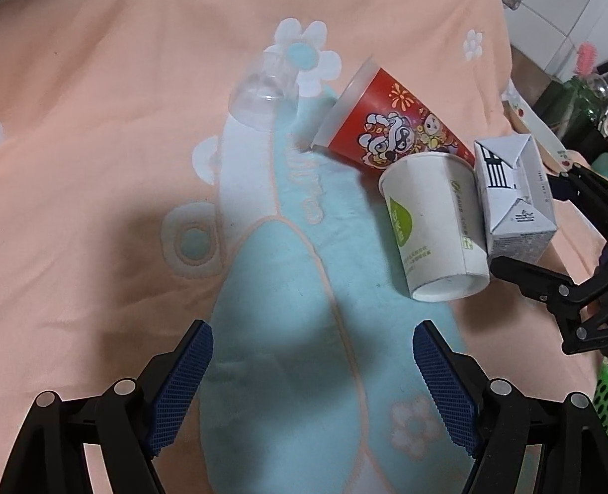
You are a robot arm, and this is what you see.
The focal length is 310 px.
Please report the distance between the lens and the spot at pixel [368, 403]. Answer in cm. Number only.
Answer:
15.4
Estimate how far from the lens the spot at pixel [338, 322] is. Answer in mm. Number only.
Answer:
175
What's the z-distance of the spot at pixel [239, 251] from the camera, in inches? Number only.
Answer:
7.2
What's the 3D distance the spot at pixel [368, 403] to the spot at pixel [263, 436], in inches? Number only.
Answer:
2.4
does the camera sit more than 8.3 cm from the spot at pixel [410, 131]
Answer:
yes
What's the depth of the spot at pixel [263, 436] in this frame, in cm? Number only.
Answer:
13.3
